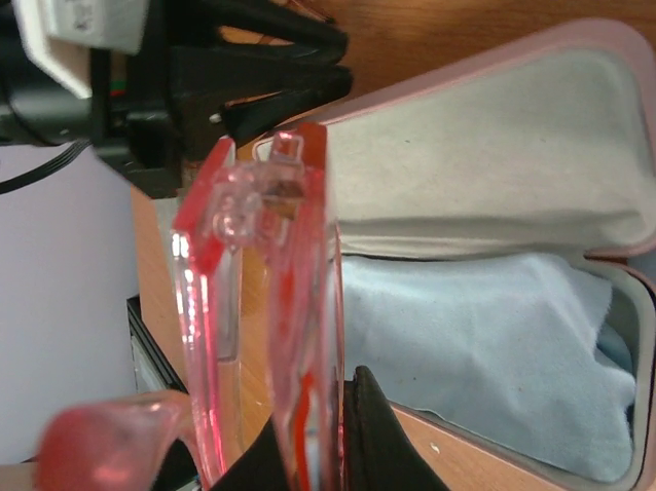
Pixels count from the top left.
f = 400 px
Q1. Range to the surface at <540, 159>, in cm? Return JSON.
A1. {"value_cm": 13.9}

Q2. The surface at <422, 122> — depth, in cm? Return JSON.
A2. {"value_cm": 16.3}

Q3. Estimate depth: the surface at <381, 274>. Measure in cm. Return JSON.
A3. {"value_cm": 20.7}

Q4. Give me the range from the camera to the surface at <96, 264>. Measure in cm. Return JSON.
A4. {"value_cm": 64.5}

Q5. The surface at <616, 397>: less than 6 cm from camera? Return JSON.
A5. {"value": false}

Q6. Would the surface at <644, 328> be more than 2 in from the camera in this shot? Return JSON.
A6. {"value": true}

